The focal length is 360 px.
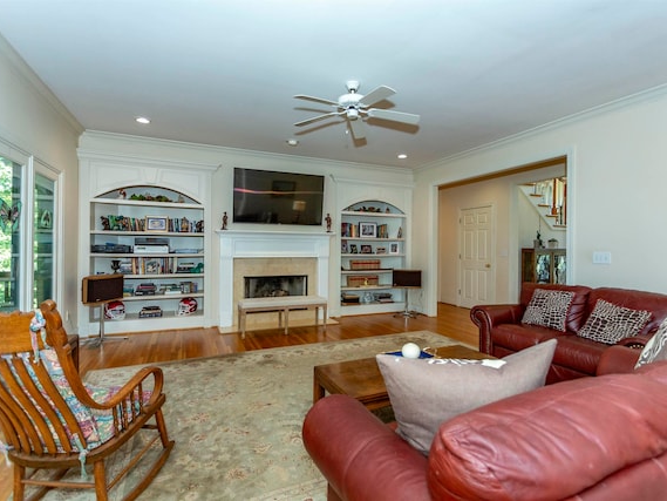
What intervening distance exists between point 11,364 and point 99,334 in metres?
3.83

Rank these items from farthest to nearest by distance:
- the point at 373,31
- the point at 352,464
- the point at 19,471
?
the point at 373,31 → the point at 19,471 → the point at 352,464

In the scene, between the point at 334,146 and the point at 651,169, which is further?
the point at 334,146

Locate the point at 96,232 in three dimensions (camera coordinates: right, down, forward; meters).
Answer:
(-3.02, -0.23, 4.69)

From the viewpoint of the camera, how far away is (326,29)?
2328 millimetres

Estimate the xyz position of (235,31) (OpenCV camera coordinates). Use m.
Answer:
(-0.64, -1.44, 2.38)

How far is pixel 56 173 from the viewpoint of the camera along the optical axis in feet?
12.8

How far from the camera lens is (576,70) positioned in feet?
9.12

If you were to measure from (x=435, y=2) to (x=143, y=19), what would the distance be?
179 cm

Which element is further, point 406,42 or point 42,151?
point 42,151

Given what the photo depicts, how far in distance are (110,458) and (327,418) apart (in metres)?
1.67

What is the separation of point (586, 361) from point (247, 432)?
2.50 m

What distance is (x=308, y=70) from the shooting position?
2.87 meters

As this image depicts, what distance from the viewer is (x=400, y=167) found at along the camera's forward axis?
6.34 meters

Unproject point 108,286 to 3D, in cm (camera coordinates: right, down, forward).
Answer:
(-266, 43, 434)

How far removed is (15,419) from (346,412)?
1.41m

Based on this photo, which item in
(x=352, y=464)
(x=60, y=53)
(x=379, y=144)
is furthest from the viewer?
(x=379, y=144)

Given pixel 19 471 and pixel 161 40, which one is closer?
pixel 19 471

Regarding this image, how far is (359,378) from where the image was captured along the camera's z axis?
7.10 ft

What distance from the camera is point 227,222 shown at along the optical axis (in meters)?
5.36

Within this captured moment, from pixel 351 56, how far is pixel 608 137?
9.05ft

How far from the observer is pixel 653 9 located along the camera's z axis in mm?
2031

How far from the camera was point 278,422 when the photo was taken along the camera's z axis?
246 cm
